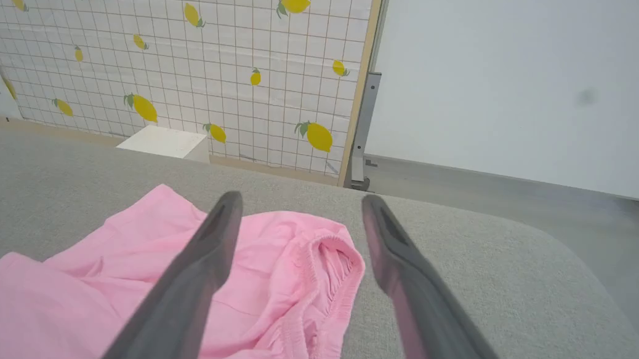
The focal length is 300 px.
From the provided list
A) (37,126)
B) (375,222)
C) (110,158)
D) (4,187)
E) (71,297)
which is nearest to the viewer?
(375,222)

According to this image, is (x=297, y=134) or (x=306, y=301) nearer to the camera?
(x=306, y=301)

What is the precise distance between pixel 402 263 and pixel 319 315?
19.1 cm

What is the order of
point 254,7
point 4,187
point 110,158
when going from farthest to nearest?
1. point 254,7
2. point 110,158
3. point 4,187

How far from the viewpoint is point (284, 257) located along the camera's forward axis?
293 millimetres

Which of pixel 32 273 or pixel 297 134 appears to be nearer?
pixel 32 273

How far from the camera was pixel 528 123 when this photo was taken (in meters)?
1.00

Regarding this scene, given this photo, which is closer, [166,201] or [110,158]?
[166,201]

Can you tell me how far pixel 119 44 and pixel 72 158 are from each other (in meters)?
0.61

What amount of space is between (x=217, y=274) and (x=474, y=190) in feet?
4.00

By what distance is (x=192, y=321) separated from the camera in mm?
67

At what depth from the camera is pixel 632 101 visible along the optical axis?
3.039ft

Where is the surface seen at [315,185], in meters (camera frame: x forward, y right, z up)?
(0.451, -0.005, -0.009)

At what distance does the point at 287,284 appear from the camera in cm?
27.0

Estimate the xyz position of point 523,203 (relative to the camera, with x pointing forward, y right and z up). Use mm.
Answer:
(1141, 724, -84)

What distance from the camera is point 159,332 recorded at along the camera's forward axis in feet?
0.19

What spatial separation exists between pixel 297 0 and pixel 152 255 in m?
0.69

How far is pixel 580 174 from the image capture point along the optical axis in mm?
1074

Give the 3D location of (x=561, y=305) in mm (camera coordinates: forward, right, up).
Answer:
(337, 253, -132)

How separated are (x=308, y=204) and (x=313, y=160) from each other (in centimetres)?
57.5

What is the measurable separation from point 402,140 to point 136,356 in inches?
43.26

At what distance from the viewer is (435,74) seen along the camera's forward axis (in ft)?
3.14

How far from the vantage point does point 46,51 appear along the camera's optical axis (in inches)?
34.82
